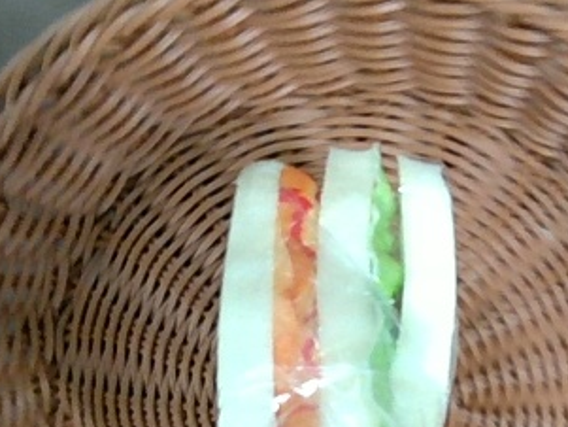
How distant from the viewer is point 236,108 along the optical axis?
0.868 ft

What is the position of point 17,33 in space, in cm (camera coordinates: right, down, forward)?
(-9.4, -6.4, 29.4)

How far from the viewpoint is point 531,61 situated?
0.726 feet

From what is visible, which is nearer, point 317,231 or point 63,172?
point 317,231

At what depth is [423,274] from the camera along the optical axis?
151 mm

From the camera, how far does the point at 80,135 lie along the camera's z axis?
25.2 centimetres

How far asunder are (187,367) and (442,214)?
0.138 metres

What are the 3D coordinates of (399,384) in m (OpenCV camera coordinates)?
(0.022, 0.033, 0.137)

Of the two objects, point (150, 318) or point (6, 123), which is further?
point (150, 318)

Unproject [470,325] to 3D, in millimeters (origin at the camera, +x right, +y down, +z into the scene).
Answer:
(65, 39, 247)

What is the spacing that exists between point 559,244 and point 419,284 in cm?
11.7

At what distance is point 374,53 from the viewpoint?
0.244m

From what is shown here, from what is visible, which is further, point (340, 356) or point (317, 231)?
point (317, 231)

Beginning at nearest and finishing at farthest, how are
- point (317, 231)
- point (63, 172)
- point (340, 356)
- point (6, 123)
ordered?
point (340, 356) → point (317, 231) → point (6, 123) → point (63, 172)

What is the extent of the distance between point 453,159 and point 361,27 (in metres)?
0.054

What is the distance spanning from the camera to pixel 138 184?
273 millimetres

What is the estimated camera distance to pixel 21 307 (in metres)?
0.268

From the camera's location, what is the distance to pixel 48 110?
0.240 m

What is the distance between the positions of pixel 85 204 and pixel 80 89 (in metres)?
0.045

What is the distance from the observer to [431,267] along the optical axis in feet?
0.499

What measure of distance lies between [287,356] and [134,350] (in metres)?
0.142

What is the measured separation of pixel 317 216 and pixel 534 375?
0.409 feet

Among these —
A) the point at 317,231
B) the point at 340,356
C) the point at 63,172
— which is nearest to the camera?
the point at 340,356
